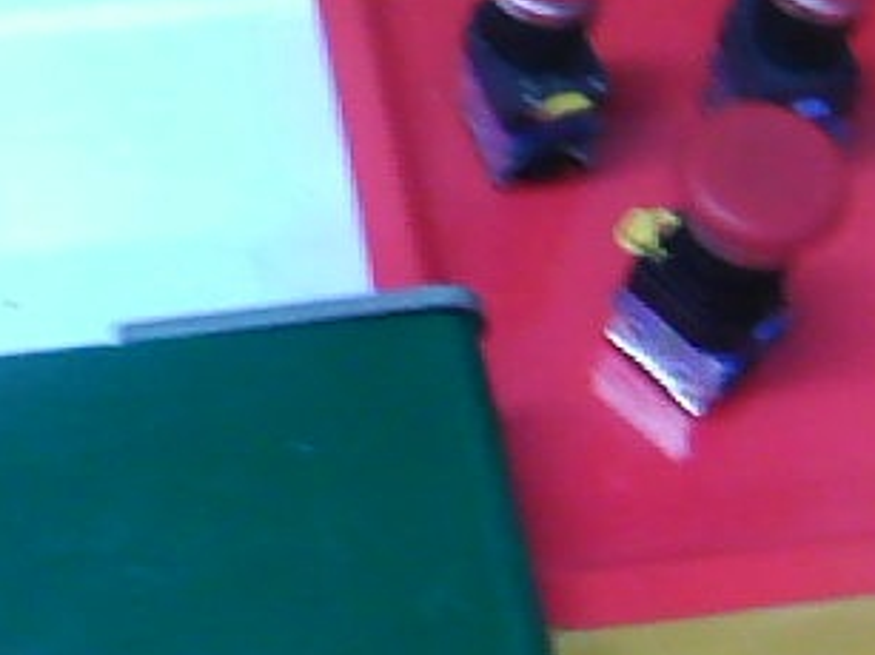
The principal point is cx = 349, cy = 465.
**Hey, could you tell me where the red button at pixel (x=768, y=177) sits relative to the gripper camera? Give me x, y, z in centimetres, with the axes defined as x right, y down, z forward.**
9.2, -6.4, 31.1

